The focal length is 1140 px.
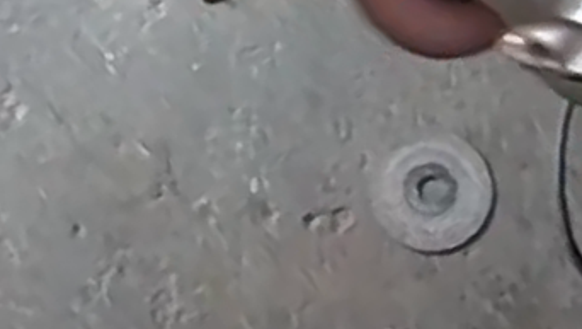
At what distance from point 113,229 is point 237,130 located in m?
0.09

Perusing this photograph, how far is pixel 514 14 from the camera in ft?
1.10

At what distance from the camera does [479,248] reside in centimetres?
66.4

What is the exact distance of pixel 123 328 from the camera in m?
0.67

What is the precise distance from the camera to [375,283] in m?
0.66

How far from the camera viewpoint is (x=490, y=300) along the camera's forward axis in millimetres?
660

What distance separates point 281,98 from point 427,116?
0.290 feet

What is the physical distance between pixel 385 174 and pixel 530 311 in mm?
116

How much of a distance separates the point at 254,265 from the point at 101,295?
0.295 ft

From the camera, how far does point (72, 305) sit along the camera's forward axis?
0.67 meters

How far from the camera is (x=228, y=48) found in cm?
68.9

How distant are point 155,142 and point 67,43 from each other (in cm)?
8.2

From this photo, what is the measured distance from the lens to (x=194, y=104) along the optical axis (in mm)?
685

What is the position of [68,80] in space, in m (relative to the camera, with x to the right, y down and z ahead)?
(-0.133, -0.050, 0.690)

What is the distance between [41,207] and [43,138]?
40 millimetres

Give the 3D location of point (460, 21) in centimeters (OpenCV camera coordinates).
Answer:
(5.6, -4.7, 37.1)

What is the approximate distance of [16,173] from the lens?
0.68m

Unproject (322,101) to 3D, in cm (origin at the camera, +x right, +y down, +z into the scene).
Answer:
(1.9, -3.8, 68.2)
